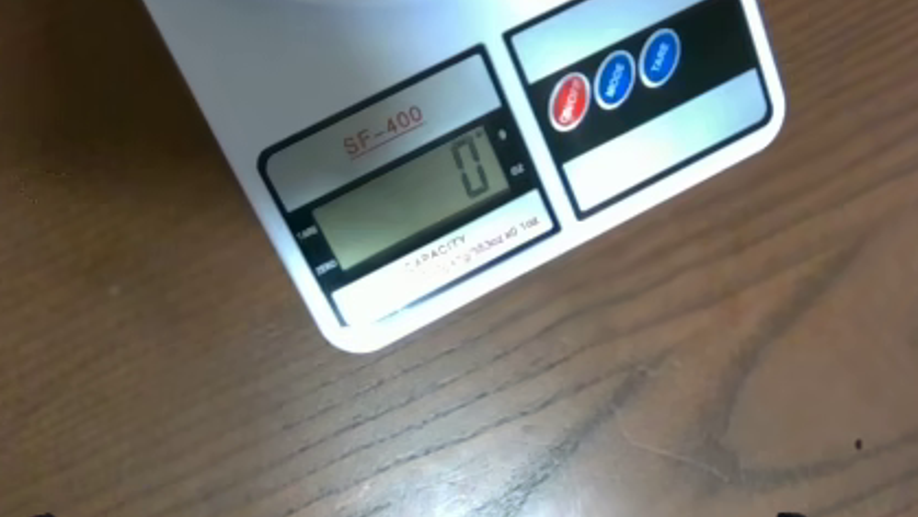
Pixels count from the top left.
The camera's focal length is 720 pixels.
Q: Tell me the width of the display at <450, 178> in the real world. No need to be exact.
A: Around 2 centimetres
